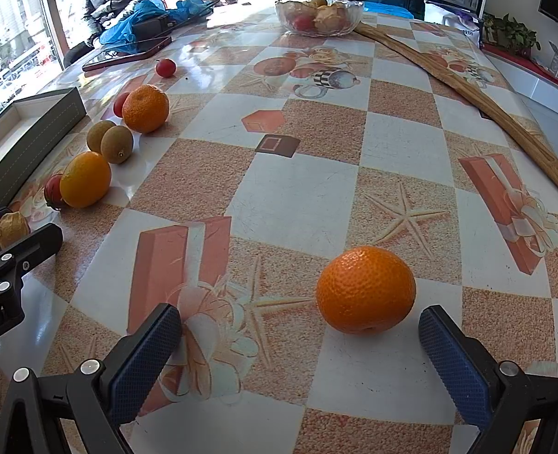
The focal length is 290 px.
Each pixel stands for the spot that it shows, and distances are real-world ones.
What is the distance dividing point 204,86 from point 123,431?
0.856 feet

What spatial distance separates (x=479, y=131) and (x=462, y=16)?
150.4 centimetres

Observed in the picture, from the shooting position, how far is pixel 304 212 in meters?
0.14

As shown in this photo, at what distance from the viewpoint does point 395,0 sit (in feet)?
3.95

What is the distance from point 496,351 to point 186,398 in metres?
0.14

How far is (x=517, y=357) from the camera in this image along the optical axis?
0.286ft

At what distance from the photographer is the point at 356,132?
0.18 m

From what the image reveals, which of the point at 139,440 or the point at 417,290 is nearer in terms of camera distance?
the point at 139,440

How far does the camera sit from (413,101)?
0.681 feet

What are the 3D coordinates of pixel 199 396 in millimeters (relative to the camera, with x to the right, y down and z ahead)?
(-32, 66, 95)

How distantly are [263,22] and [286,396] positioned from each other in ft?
1.57

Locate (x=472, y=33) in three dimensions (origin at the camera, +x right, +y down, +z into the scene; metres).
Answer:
(0.988, -1.018, 0.977)

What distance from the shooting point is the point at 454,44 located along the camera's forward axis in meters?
0.32

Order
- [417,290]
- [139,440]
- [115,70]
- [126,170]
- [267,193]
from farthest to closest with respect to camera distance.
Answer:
[115,70]
[126,170]
[267,193]
[417,290]
[139,440]

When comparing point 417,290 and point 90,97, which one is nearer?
point 417,290

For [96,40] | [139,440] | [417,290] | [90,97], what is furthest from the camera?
[96,40]

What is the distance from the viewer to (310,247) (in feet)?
0.43

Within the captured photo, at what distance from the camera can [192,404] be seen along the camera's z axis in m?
0.09

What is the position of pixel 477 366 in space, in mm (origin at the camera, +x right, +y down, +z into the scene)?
(56, 40, 60)

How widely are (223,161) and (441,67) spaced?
254 mm

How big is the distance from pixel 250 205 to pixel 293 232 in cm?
2.8

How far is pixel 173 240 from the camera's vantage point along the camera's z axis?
5.45 inches

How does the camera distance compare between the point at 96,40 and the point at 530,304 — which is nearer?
the point at 530,304
